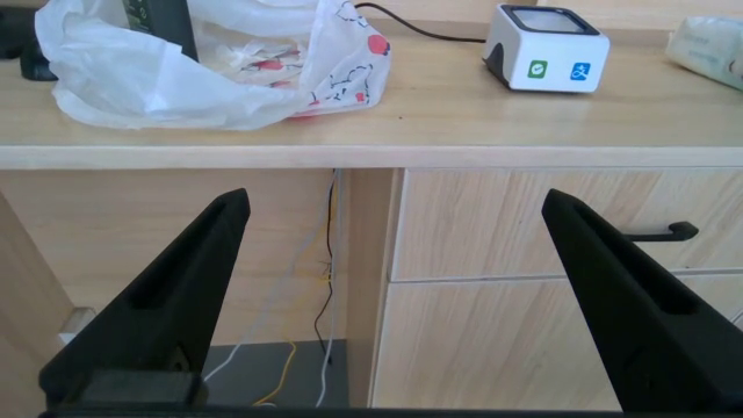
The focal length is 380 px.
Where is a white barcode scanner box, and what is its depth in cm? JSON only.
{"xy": [546, 53], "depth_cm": 37.5}
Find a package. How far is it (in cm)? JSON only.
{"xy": [295, 56], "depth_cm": 38.3}
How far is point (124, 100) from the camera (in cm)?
22.6
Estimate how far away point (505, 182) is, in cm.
31.9
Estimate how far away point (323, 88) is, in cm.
31.0
